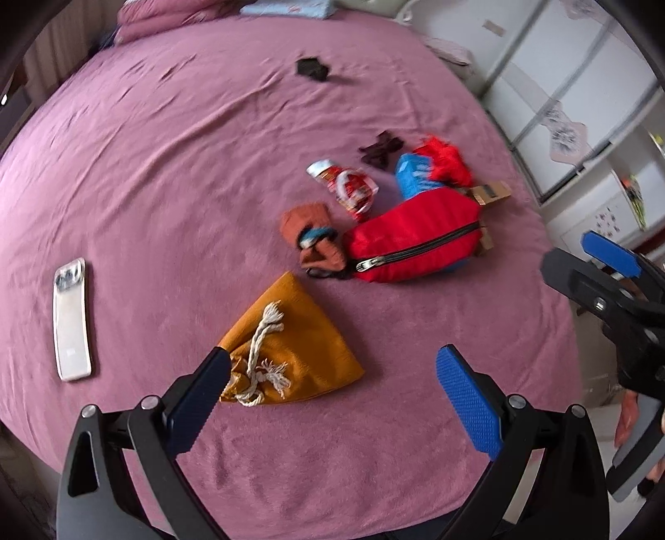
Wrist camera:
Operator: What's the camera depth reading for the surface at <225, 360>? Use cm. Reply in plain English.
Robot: I'd estimate 10.5 cm.
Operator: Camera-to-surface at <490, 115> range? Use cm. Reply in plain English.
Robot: 150.0 cm.
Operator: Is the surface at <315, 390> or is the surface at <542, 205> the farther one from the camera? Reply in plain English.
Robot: That's the surface at <542, 205>.
